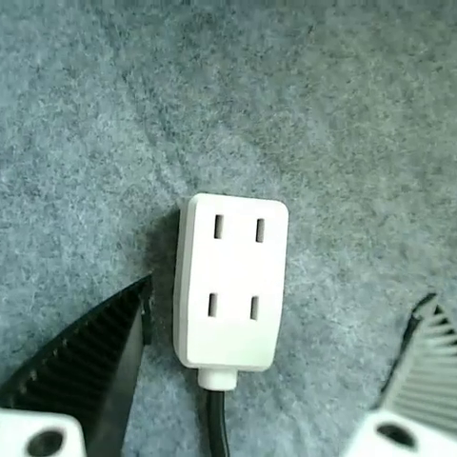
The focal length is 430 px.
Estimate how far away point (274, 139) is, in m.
0.151
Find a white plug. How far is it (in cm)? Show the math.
Position in the image: (232, 237)
Opposite edges: (221, 389), (235, 197)
Span in pixels = √((235 − 221)² + (389 − 197)²) = 193 px
Actual span ≈ 5.5 cm
Depth = focal length × actual span / span in pixels = 430 × 5.5 / 193 = 12.3 cm
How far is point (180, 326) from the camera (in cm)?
11.9
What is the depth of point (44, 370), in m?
0.090
